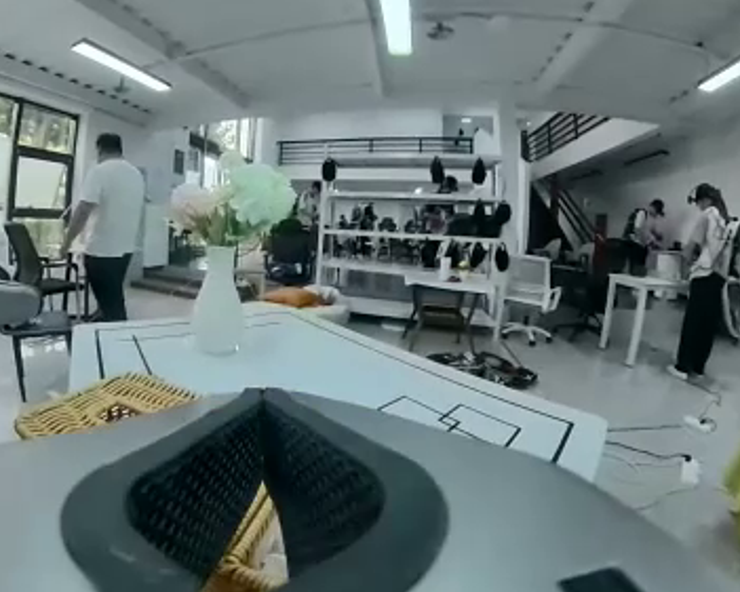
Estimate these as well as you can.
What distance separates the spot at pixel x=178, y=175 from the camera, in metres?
4.329 m
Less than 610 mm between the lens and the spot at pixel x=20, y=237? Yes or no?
no
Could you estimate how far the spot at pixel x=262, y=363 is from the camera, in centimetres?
56.2 cm
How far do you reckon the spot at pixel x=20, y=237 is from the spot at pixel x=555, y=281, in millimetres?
5351 mm
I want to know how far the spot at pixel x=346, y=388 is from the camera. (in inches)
20.7 in
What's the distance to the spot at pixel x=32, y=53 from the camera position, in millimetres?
1492 mm
